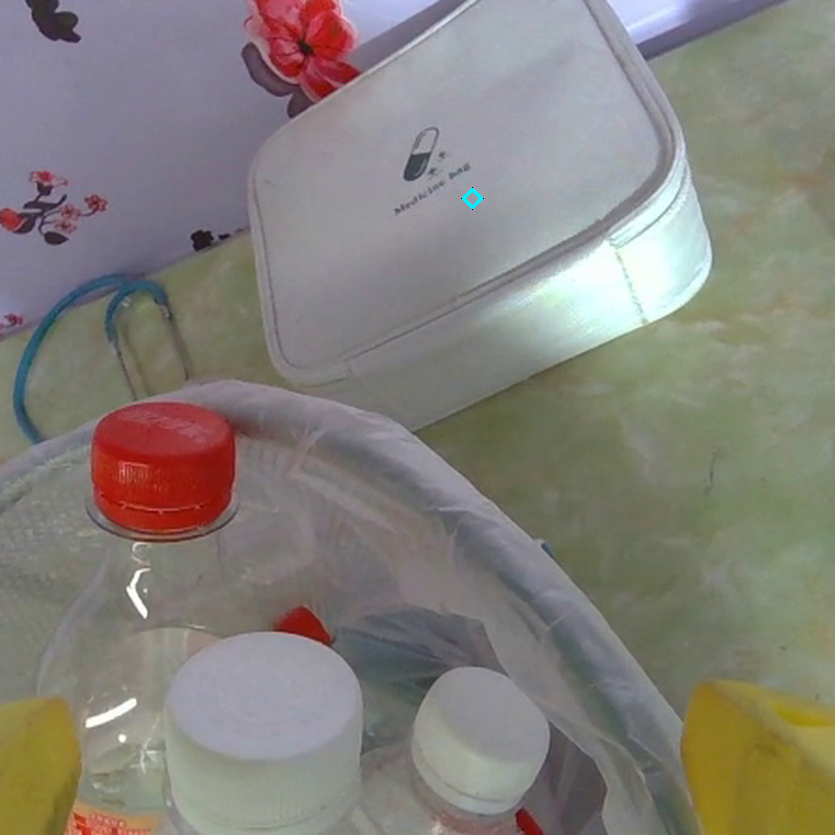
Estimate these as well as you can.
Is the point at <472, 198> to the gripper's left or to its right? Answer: right
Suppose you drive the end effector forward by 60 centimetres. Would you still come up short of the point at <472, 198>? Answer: no
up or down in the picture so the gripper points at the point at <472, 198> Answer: up
